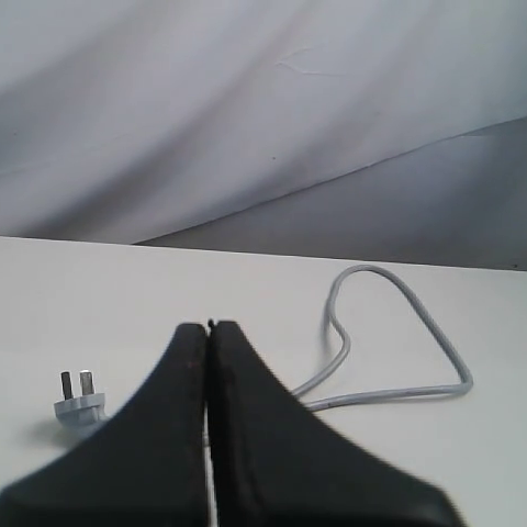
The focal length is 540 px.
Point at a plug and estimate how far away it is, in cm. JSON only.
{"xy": [79, 414], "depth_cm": 38.4}
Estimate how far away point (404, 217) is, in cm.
101.8
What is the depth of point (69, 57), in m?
0.84
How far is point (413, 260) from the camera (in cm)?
105.9
